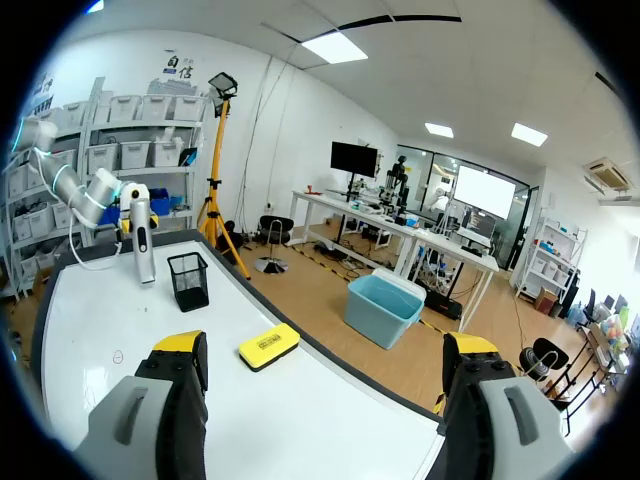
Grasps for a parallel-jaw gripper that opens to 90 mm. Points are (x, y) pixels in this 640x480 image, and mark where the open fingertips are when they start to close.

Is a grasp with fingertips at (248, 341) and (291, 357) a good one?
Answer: Yes

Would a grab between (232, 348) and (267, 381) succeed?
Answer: No

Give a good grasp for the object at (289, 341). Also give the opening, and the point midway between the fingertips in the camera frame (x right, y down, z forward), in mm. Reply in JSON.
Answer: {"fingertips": [[255, 335], [289, 364]], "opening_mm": 89, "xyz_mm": [-96, 185, 333]}

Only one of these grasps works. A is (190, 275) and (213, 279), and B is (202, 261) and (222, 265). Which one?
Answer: A

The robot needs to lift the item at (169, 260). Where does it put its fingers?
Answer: [[170, 285], [207, 276]]

